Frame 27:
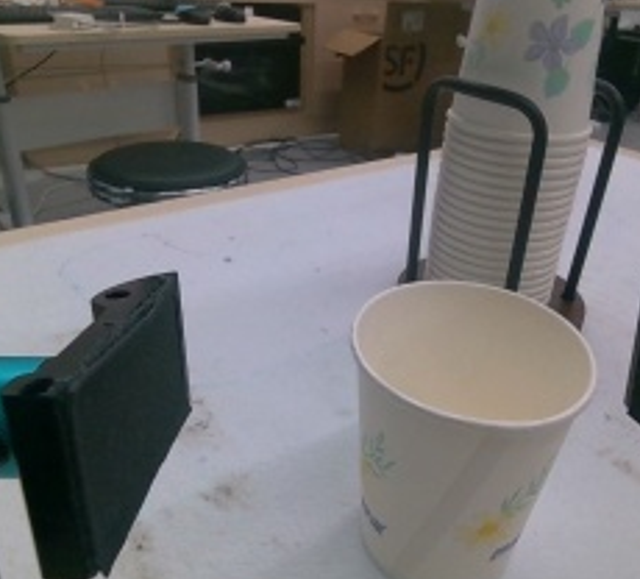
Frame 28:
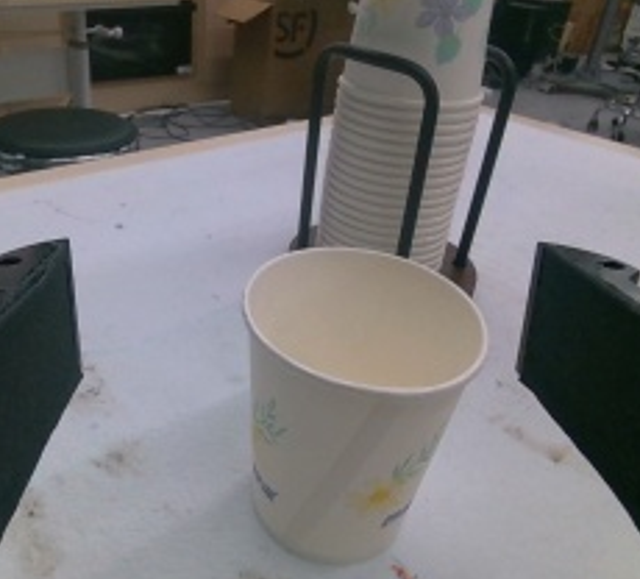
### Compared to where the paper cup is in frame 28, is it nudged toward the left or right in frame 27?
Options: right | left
right

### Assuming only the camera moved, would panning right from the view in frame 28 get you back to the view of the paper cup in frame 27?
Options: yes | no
no

